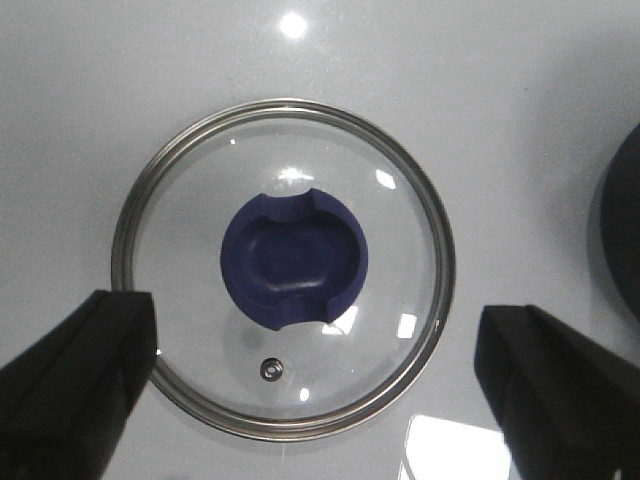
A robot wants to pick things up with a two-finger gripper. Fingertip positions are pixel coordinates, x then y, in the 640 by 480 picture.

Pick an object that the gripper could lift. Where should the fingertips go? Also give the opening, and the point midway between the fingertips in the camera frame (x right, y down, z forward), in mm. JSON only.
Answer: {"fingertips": [[218, 210], [366, 311]], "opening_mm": 84, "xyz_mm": [-13, 20, 228]}

